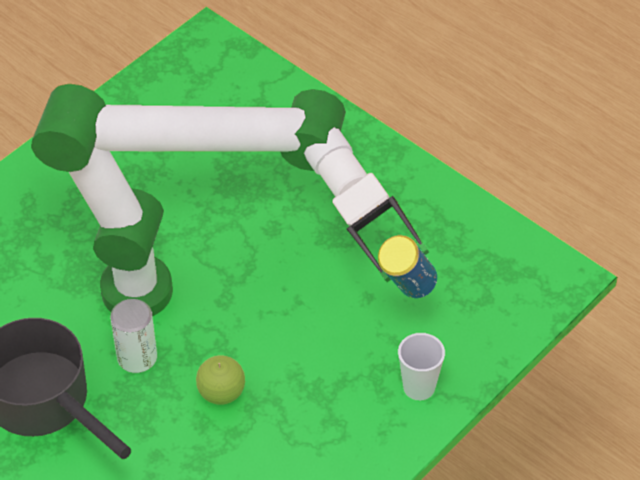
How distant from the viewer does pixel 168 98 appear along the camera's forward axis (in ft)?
11.195

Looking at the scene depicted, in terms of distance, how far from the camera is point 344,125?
3.369m

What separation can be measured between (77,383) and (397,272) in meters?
0.539

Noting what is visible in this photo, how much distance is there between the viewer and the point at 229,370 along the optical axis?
9.672ft

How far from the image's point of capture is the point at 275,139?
2.987 metres

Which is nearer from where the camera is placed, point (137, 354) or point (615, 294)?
point (137, 354)

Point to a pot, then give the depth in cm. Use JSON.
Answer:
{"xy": [46, 382], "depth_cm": 301.5}

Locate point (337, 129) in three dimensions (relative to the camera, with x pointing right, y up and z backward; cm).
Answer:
(2.9, 18.2, -303.8)

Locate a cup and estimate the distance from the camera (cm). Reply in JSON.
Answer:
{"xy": [420, 364], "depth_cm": 300.5}

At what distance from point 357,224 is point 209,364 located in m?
0.327

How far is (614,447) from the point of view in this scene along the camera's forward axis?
3.944m

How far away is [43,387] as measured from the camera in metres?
3.009

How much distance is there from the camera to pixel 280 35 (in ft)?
15.468

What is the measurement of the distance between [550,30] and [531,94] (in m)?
0.232

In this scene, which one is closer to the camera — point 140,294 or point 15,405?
point 15,405

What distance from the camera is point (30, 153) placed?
3330 mm

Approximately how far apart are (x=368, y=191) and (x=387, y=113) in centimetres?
159.6

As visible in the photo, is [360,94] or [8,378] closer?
[8,378]

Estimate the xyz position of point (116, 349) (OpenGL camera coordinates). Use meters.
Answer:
(-0.331, -0.178, -3.005)
